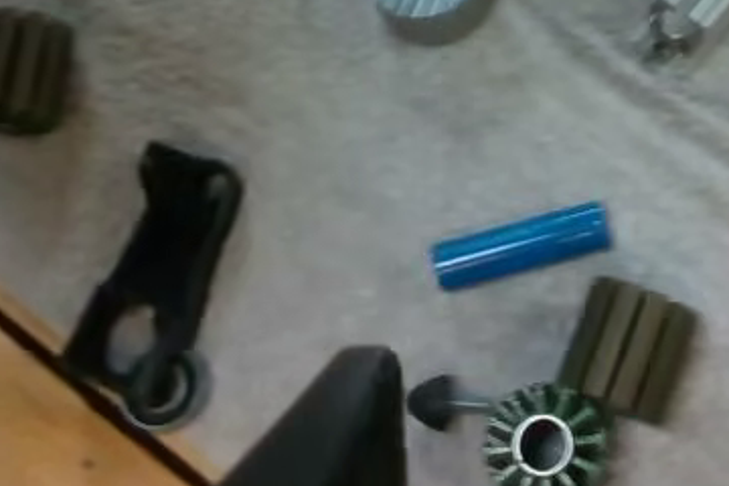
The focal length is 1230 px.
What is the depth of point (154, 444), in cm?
45.7
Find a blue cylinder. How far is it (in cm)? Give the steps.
Location: (572, 231)
Endpoints: (433, 269), (605, 223)
Size in the image = sqrt((605 - 433)**2 + (269 - 223)**2) = 178 px
True size ~ 6.6 cm
Depth = focal length * true size / size in the image = 1230 * 6.6 / 178 = 45.6 cm
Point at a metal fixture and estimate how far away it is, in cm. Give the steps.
Location: (545, 434)
Endpoints: (487, 437), (608, 459)
Size in the image = sqrt((608 - 487)**2 + (459 - 437)**2) = 123 px
True size ~ 4.1 cm
Depth = focal length * true size / size in the image = 1230 * 4.1 / 123 = 41.0 cm
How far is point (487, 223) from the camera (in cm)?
47.2
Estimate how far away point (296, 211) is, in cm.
48.2
